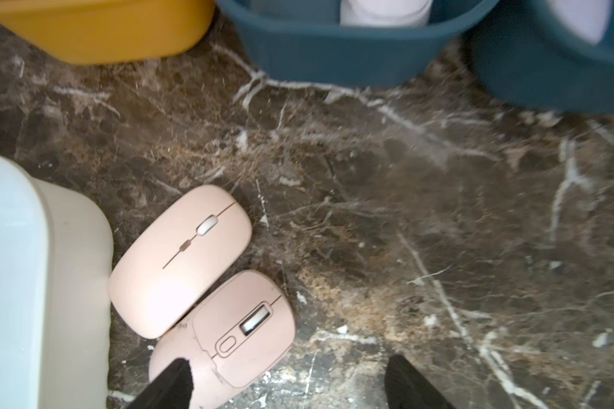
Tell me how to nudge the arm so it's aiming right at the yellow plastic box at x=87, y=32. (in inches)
About 5.0 inches to the left and 4.6 inches up.
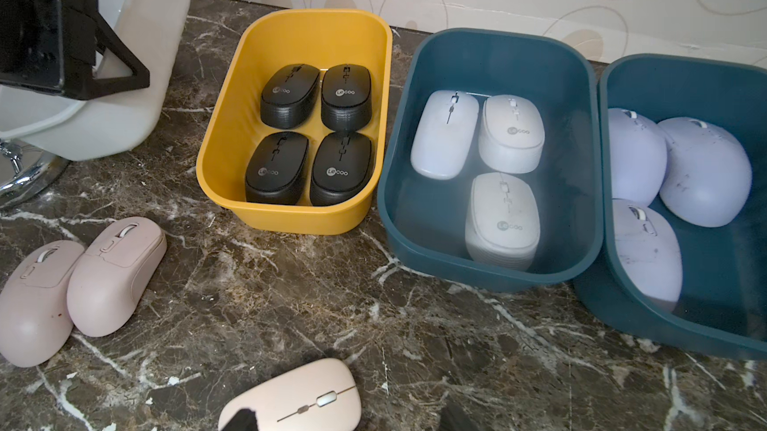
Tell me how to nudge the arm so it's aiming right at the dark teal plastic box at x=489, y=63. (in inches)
About 5.8 inches to the right and 4.5 inches up.
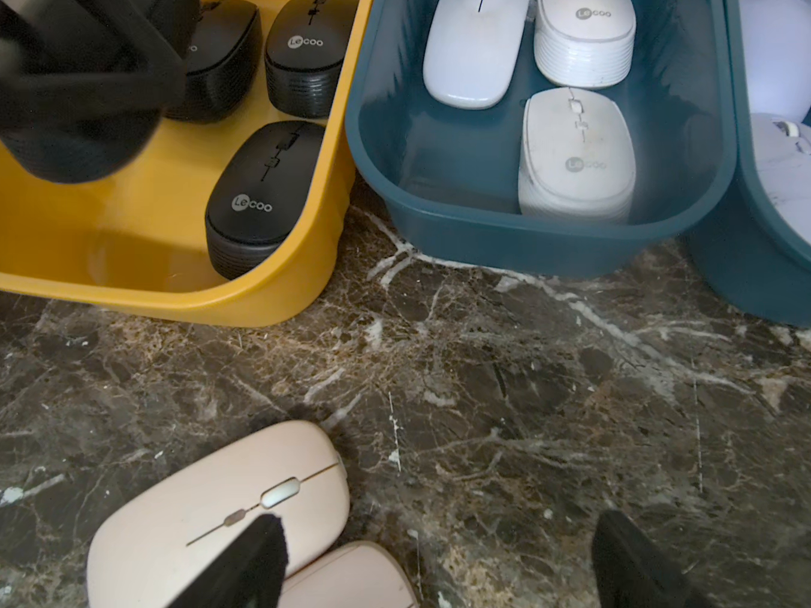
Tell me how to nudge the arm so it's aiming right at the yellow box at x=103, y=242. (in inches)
About 7.6 inches to the left and 0.6 inches up.
